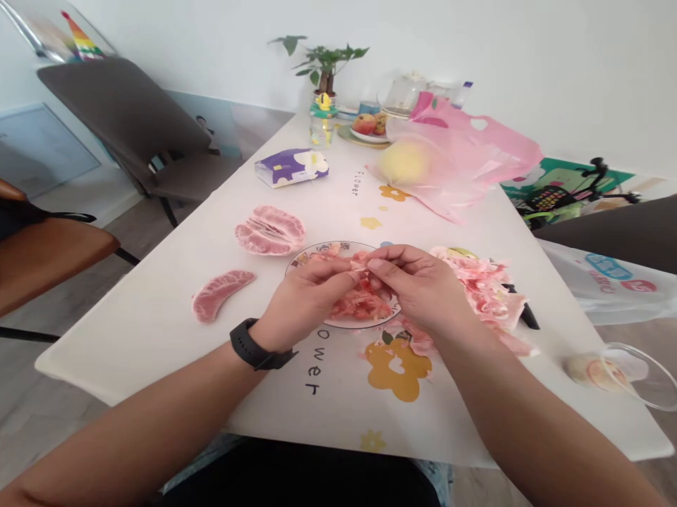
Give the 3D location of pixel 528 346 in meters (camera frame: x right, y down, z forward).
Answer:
(0.264, 0.173, 0.311)

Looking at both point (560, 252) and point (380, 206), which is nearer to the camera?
point (380, 206)

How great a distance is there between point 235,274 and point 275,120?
111.2 cm

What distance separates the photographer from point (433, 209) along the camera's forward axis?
1.840 feet

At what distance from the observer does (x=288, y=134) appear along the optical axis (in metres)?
0.773

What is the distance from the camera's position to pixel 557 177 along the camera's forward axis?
130.0 cm

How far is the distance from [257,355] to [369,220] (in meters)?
0.413

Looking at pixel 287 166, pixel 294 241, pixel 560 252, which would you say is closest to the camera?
pixel 294 241

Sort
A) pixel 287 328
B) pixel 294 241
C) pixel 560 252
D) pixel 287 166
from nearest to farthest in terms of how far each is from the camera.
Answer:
pixel 287 328 → pixel 294 241 → pixel 287 166 → pixel 560 252

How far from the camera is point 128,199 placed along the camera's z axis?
135.5cm

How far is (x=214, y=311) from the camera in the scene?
31.2 cm

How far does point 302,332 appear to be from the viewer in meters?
0.208

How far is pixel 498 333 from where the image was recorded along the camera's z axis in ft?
1.145

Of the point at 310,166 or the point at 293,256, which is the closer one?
the point at 293,256

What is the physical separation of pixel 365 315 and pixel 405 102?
1092mm

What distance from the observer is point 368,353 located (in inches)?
12.34

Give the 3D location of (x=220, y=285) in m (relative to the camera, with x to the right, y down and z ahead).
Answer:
(-0.180, 0.064, 0.328)

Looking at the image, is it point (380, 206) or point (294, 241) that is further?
point (380, 206)

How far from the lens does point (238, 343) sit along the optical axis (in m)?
0.204

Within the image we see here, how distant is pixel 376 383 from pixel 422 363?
0.247 feet

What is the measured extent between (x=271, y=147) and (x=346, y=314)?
0.733 m

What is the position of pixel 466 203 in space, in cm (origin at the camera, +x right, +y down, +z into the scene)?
(29.6, -15.5, 51.7)

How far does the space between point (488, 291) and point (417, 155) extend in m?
0.410
